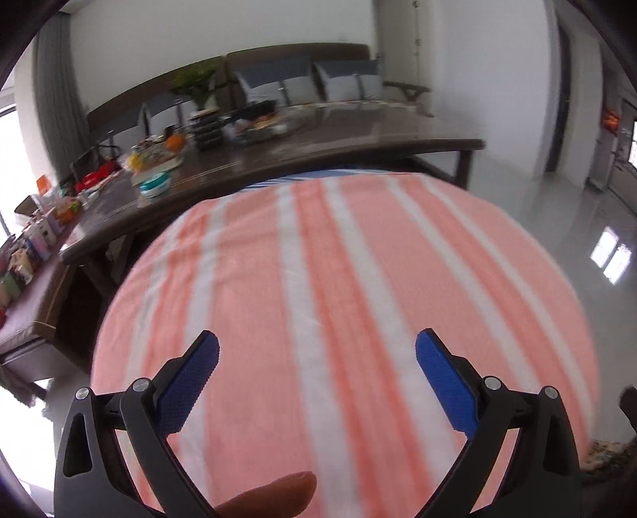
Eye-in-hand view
Which sits in front relative to the camera, the long dark wooden table @ (x=358, y=147) or point (x=442, y=430)?

Point (x=442, y=430)

If you measured straight from the long dark wooden table @ (x=358, y=147) to point (x=428, y=126) with a ruler, what would you get?

0.420 m

Does the camera see point (x=428, y=126) at a greater distance than point (x=136, y=112)? Answer yes or no.

No

What depth does the camera see the plant @ (x=198, y=85) at?

0.487 m

